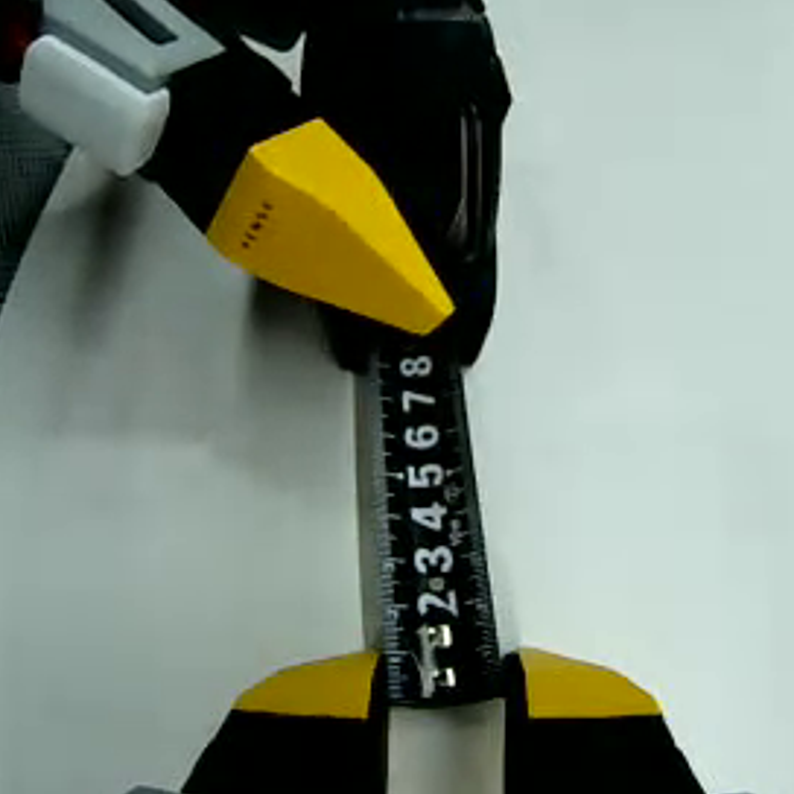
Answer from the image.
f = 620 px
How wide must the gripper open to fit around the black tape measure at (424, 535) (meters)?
0.026 m

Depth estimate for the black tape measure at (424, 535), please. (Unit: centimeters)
13.4 cm

